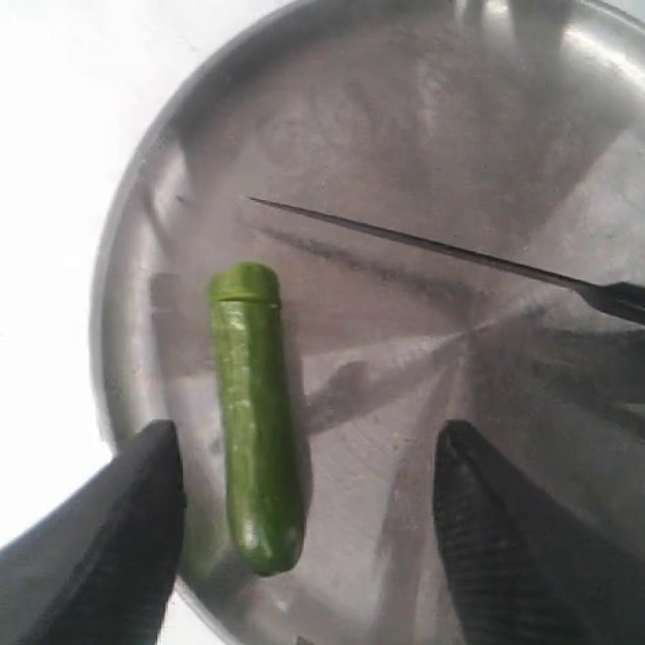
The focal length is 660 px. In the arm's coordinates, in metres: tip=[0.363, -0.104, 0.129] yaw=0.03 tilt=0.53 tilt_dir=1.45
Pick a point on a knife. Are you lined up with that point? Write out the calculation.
Knife: at (438, 249)
Spot straight below the gripper: (276, 438)
Gap right in the image ≈ 0.060 m
Gap up in the image ≈ 0.070 m
Image right, in the arm's axes = (cos(yaw), sin(yaw)) = (cos(0.03), sin(0.03)) = (1.000, 0.030)
Image up, in the arm's axes = (-sin(yaw), cos(yaw)) = (-0.030, 1.000)
Move = gap right × image right + gap up × image up = 0.060 × (1.000, 0.030) + 0.070 × (-0.030, 1.000) = (0.058, 0.072) m
New position = tip + move = (0.363, -0.104) + (0.058, 0.072) = (0.421, -0.032) m
Length of the move = √(0.058² + 0.072²) = 0.092 m
Lined up (within 0.02 m)? 0.092 ≥ 0.02, so no
